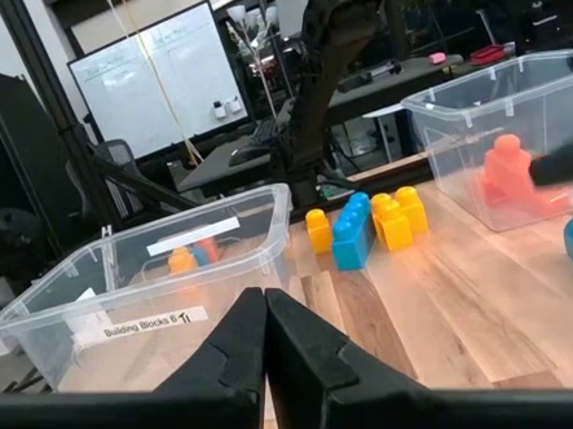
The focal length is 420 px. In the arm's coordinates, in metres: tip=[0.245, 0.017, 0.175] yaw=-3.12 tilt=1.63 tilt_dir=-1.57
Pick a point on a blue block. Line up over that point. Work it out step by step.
Blue block: at (353, 230)
Going straight down, the gripper lands: below the picture
Offset right in the picture ≈ 0.104 m
Offset up in the picture ≈ 0.404 m
Picture right, in the arm's axes = (cos(yaw), sin(yaw)) = (cos(-3.12), sin(-3.12)) = (-1.000, -0.022)
Picture up, in the arm's axes = (-sin(yaw), cos(yaw)) = (0.022, -1.000)
Move = offset right × picture right + offset up × picture up = 0.104 × (-1.000, -0.022) + 0.404 × (0.022, -1.000) = (-0.095, -0.406) m
New position = tip + move = (0.245, 0.017) + (-0.095, -0.406) = (0.150, -0.389) m
Distance to move = √((-0.095)² + (-0.406)²) = 0.417 m
Already lined up (within 0.02 m)? 0.417 ≥ 0.02, so no
